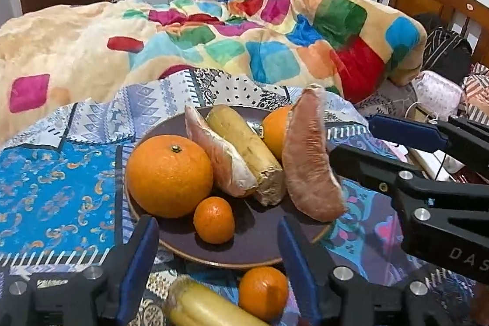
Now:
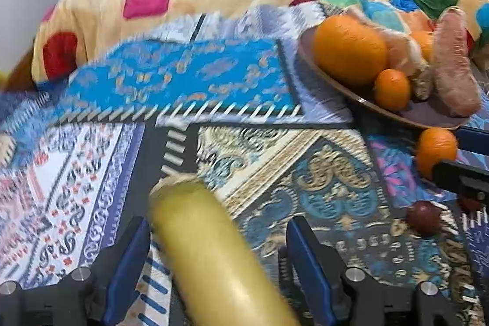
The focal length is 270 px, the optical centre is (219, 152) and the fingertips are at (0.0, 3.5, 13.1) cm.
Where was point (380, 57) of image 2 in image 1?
[201, 182]
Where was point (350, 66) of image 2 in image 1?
[159, 206]
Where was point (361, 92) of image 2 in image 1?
[183, 223]
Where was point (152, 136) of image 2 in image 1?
[8, 285]
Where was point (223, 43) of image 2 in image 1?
[66, 165]
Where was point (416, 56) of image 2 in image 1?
[240, 178]
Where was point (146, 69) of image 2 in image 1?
[3, 207]
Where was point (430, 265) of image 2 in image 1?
out of view
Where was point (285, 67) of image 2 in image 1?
[119, 189]
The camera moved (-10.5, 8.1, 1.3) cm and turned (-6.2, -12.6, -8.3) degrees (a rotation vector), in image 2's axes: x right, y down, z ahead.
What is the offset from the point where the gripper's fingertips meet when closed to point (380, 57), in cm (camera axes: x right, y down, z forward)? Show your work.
Same point in image 1: (201, 182)
Lens distortion: too large to triangulate
Depth by eye ≈ 17.6 cm
Right of the camera ≈ 12.8 cm
Down from the camera ≈ -7.6 cm
Offset = (right, down, depth) - fingertips = (12.8, -7.6, 17.6) - (0.0, 3.5, 13.1) = (12.8, -11.1, 4.5) cm
Is that point where the fingertips would close? no
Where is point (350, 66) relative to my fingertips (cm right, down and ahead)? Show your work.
Same point in image 1: (159, 206)
Lens distortion: too large to triangulate
Depth by eye ≈ 18.2 cm
Right of the camera ≈ 10.1 cm
Down from the camera ≈ -6.6 cm
Offset = (right, down, depth) - fingertips = (10.1, -6.6, 18.2) - (0.0, 3.5, 13.1) = (10.1, -10.1, 5.1) cm
Is that point where the fingertips would close? no
